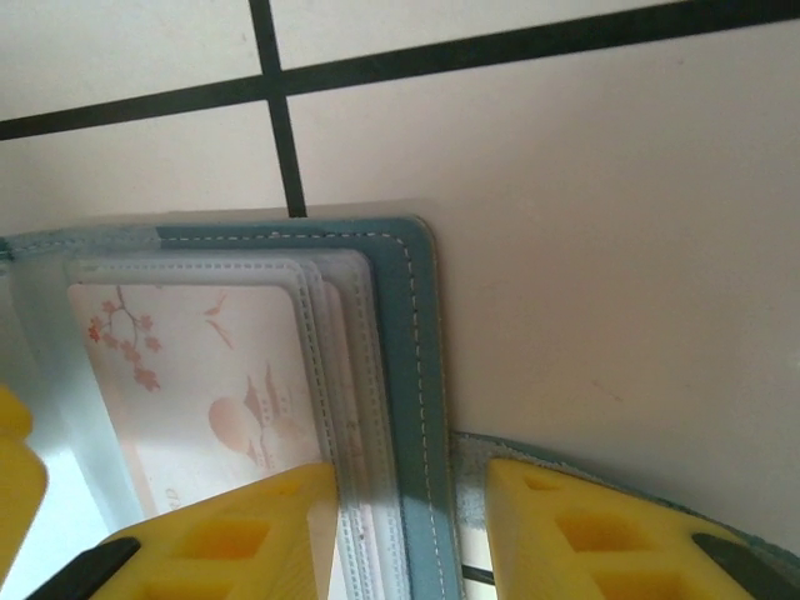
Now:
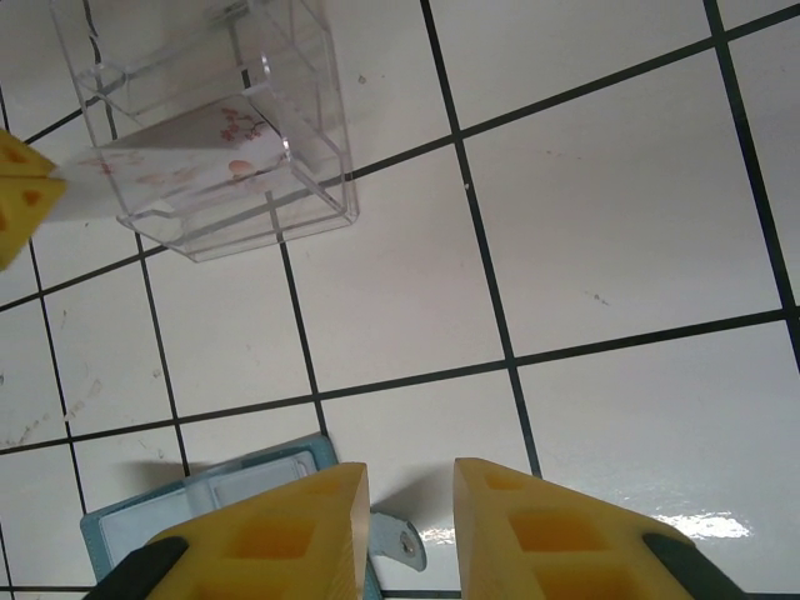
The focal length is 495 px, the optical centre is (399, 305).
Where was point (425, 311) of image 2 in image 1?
out of view
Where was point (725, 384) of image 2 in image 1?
out of view
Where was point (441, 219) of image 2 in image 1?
out of view
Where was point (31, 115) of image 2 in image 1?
out of view
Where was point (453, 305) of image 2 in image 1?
out of view
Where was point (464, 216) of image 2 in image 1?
out of view
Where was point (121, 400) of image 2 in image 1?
out of view
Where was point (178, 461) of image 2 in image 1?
out of view
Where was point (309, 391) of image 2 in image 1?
[253, 66]
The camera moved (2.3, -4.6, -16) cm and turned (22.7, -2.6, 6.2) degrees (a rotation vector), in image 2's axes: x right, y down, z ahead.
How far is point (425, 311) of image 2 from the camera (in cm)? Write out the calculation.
Same point in image 1: out of view, so can't triangulate
Depth by eye ≈ 22.3 cm
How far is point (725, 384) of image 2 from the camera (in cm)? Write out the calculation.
Same point in image 1: out of view, so can't triangulate
Depth by eye ≈ 17.9 cm
